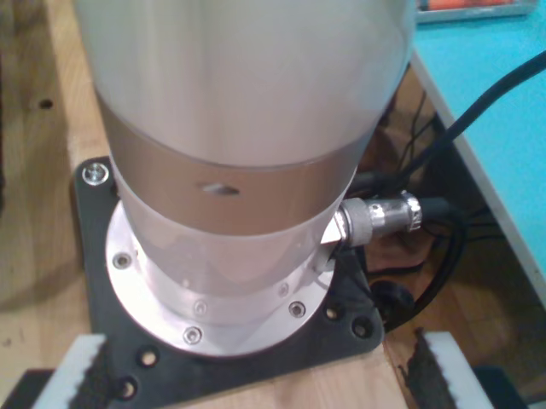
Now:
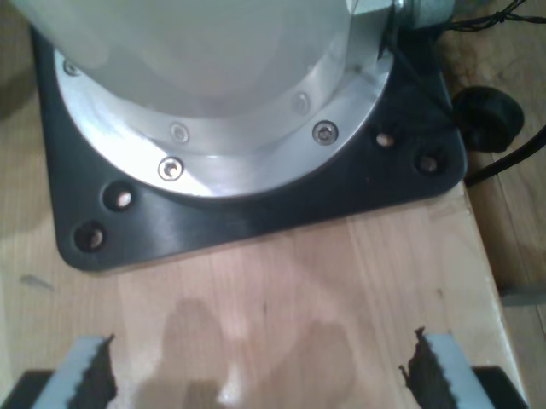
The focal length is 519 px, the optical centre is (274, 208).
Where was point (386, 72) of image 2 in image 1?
[331, 271]
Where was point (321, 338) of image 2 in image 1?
out of view
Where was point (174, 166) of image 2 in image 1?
[194, 333]
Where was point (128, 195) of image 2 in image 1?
[152, 355]
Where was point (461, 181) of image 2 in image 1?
[381, 342]
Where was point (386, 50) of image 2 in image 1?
[332, 258]
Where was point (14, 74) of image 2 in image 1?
[61, 264]
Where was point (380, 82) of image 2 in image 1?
[329, 276]
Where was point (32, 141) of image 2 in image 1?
[75, 315]
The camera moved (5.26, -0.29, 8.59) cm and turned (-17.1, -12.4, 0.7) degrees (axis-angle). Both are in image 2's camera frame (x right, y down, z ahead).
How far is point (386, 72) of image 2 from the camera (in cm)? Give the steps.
In image 1: (331, 271)
Lens distortion: small
Without the rotation = (331, 271) rotated by (17.1, 12.4, -0.7) degrees = (451, 112)
Disparity in x = 451 - 386 = 65 px
Pixels from centre = 451 - 274 = 177 px
Depth = (focal length * move right - pixels from centre * move ahead) / disparity = (519 * 5.26 - 177 * 8.59) / 65 = (2729.94 - 1520.43) / 65 = 1209.51 / 65 = 18.6 cm
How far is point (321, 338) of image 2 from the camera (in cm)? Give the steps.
In image 1: out of view, so can't triangulate
Depth by eye: about 17.9 cm
